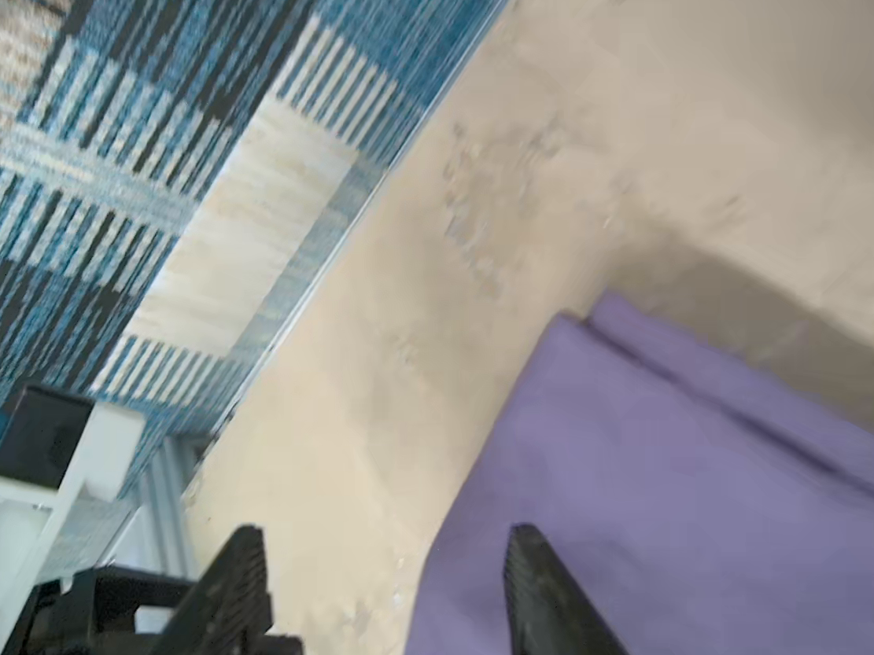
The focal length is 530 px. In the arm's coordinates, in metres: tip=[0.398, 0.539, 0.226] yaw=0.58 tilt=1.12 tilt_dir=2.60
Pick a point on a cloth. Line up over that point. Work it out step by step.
Cloth: at (815, 589)
Spot straight below the gripper: (700, 560)
Gap right in the image ≈ 0.037 m
Gap up in the image ≈ -0.009 m
Image right, in the arm's axes = (cos(yaw), sin(yaw)) = (cos(0.58), sin(0.58)) = (0.836, 0.548)
Image up, in the arm's axes = (-sin(yaw), cos(yaw)) = (-0.548, 0.836)
Move = gap right * image right + gap up * image up = 0.037 * (0.836, 0.548) + (-0.009) * (-0.548, 0.836) = (0.036, 0.013) m
Target = tip + move = (0.398, 0.539) + (0.036, 0.013) = (0.434, 0.552) m
Distance to move = sqrt(0.036^2 + 0.013^2) = 0.038 m
Lined up before moving (within 0.02 m)? 0.038 >= 0.02, so no
